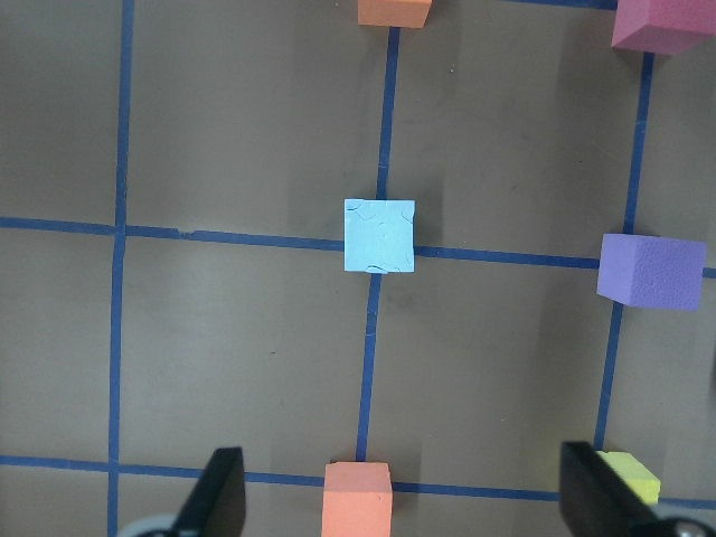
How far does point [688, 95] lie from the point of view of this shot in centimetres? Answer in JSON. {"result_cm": 47.8}
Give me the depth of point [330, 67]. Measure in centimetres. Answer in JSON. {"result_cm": 47.2}
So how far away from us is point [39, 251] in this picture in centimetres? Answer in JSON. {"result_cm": 48.8}
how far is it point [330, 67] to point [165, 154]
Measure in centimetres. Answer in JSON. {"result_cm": 17.2}
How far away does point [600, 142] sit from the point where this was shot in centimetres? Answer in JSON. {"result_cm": 48.2}
